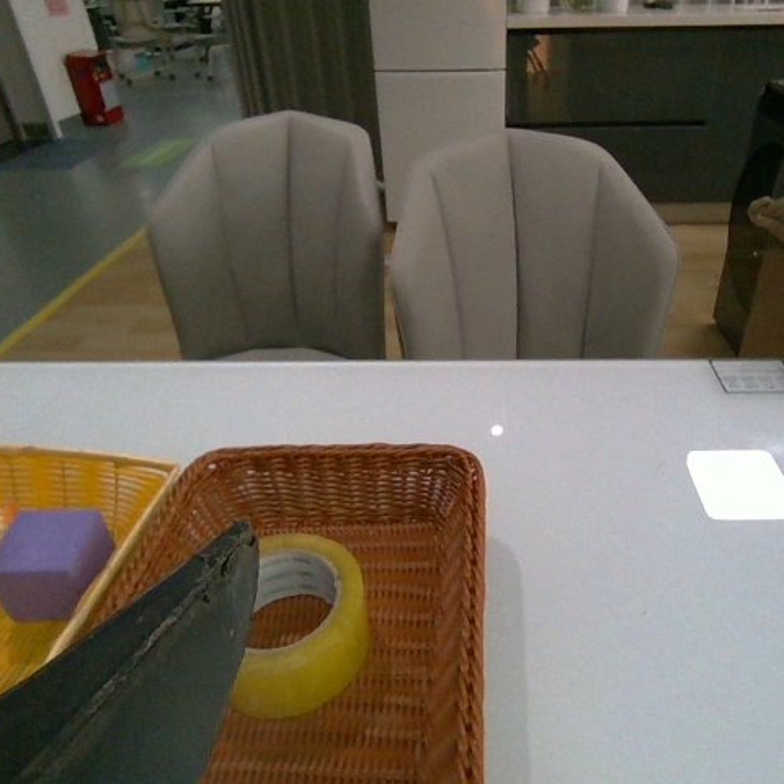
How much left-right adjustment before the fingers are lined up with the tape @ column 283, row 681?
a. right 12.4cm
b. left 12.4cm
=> b
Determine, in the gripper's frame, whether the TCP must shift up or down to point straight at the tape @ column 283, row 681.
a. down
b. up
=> a
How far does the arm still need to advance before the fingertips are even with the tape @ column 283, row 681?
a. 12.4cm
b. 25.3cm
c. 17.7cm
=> c
